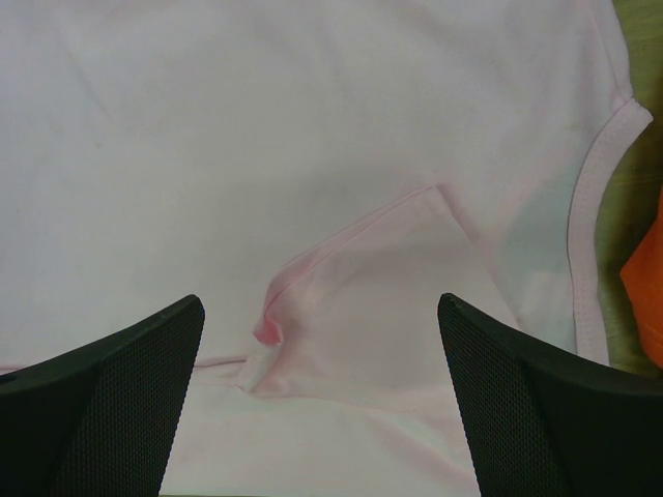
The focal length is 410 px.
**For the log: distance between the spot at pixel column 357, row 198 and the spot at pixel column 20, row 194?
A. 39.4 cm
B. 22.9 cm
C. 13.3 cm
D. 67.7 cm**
B

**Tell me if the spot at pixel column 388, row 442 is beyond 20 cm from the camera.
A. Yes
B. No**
A

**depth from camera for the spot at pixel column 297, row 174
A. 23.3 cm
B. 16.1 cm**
A

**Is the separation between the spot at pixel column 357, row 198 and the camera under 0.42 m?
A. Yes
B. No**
A

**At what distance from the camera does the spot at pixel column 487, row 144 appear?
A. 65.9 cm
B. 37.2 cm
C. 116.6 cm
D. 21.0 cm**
D

